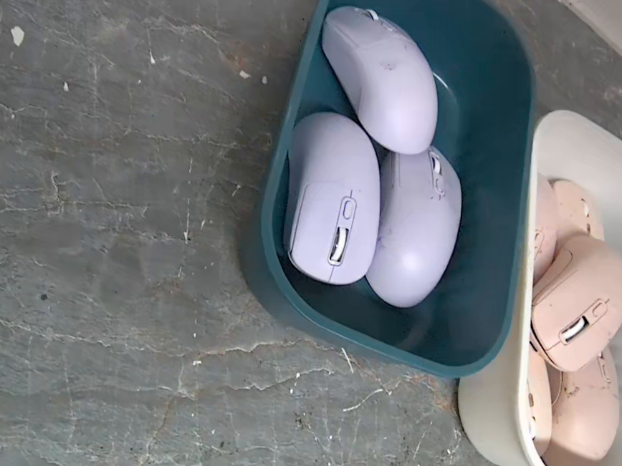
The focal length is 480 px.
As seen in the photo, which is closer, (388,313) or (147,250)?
(147,250)

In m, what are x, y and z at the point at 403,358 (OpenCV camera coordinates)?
(0.046, 0.061, 0.241)

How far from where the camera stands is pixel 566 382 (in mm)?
349

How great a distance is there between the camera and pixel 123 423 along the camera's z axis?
0.237m

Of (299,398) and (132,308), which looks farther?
(299,398)

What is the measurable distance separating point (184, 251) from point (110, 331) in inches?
2.33

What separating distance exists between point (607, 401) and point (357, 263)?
0.214 metres

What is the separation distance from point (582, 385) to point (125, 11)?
1.263 feet

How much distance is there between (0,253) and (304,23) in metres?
0.248

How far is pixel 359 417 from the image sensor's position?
11.75 inches

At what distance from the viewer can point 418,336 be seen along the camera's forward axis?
12.80 inches

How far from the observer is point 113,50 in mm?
293

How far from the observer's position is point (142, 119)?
0.949 ft

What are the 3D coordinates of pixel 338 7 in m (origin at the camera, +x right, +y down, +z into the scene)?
(0.018, -0.145, 0.359)

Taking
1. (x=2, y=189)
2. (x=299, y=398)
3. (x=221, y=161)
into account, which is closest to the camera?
(x=2, y=189)

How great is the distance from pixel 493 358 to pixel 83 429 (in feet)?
0.733

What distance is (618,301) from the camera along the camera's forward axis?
0.342 meters

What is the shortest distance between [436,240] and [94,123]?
216mm

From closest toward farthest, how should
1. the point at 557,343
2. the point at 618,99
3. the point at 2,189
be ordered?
the point at 2,189 < the point at 557,343 < the point at 618,99

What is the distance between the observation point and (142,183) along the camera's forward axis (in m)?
0.278

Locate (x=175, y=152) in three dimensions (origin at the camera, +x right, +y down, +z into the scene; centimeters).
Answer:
(-8.2, -4.4, 29.3)

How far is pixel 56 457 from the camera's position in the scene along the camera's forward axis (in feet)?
0.722

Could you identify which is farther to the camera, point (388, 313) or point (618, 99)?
point (618, 99)
